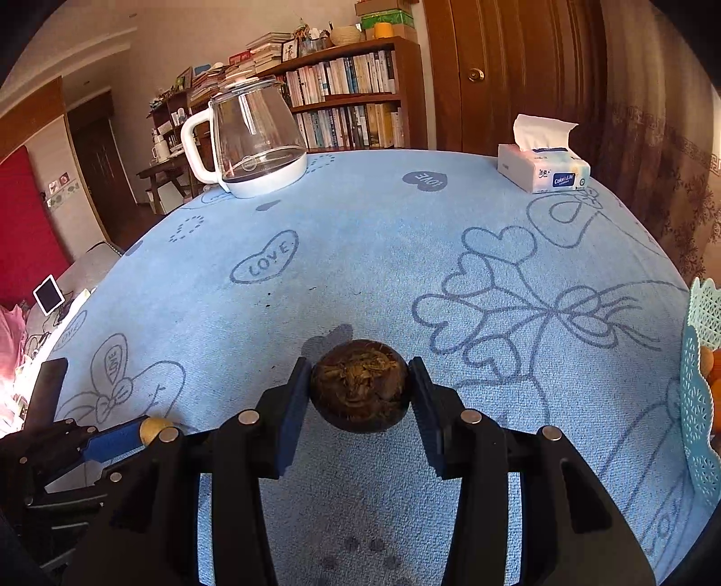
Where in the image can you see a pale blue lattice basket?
[695,383]

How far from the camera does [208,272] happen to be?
258 mm

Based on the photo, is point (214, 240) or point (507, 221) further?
point (214, 240)

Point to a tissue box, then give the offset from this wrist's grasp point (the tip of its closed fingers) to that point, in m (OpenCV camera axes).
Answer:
(543, 169), offset (0.243, -0.202, 0.146)

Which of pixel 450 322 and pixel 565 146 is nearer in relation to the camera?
pixel 450 322

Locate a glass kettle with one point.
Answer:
[256,139]

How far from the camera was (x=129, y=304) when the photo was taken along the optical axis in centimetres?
23.9

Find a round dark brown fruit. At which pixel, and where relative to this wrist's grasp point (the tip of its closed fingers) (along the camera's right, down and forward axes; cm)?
(359, 385), offset (0.0, -0.3, -2.8)

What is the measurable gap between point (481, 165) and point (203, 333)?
0.440 m

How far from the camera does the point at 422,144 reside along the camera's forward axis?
1.149 metres

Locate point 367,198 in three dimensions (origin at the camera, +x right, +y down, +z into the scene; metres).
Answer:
(0.013, -0.119, 0.324)

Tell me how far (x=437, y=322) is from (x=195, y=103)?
223.4cm

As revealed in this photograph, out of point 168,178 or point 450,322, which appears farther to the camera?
point 168,178

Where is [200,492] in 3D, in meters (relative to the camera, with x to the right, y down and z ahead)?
(-0.087, 0.109, 0.105)

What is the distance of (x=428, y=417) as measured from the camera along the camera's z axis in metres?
0.084

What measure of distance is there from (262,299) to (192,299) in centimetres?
8.0

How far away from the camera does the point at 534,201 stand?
277 millimetres

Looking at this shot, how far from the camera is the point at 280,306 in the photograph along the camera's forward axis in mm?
210

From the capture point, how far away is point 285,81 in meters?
1.118

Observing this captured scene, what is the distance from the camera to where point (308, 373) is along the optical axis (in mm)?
115

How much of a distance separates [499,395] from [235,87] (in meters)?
0.468
